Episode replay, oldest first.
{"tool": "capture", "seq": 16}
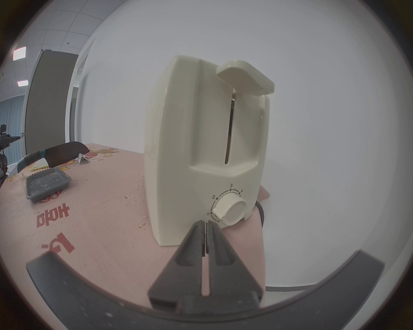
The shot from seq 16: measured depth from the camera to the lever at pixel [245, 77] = 59 mm.
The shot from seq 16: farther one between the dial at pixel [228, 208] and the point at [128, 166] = The point at [128, 166].
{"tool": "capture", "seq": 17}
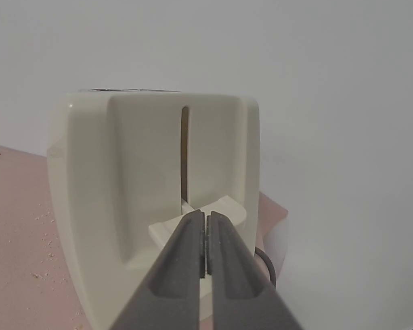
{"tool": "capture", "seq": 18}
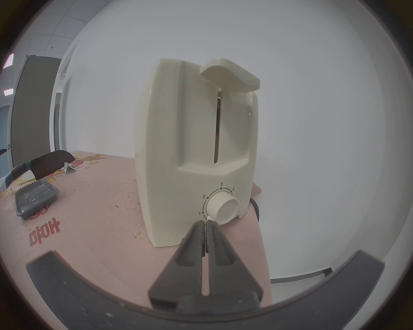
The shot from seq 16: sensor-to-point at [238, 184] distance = 97 mm.
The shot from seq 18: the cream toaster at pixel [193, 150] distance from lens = 81 mm.
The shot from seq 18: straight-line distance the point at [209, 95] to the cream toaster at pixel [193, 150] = 45 mm.
